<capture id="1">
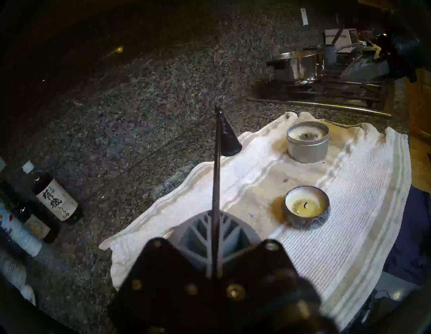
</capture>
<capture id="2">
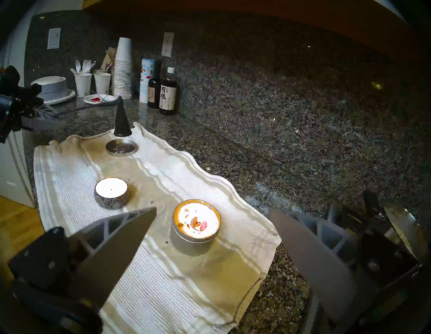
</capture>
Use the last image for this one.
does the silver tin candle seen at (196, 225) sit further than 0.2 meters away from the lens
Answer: yes
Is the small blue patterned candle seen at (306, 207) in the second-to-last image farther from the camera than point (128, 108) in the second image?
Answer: no
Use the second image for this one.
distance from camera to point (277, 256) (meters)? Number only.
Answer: 0.292
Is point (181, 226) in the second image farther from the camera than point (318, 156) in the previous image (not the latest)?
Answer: no
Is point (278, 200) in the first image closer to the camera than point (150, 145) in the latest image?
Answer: yes
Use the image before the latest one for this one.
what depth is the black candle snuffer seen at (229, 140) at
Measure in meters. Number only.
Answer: 0.205
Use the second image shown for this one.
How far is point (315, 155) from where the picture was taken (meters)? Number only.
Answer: 0.502
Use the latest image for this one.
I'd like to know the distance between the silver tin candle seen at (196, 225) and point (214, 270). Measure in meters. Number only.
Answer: 0.077
